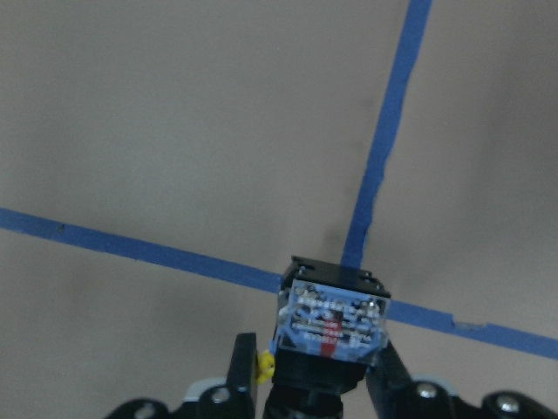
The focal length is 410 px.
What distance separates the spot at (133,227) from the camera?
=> around 19.5 centimetres
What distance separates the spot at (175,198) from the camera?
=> around 19.2 centimetres
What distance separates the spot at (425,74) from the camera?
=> around 18.1 centimetres
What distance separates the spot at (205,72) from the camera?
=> around 18.5 centimetres
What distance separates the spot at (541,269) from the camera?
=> around 19.0 centimetres
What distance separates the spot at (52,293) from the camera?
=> around 20.0 centimetres
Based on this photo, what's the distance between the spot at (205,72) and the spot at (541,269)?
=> around 18.1 centimetres
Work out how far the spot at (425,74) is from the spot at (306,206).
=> around 7.9 centimetres
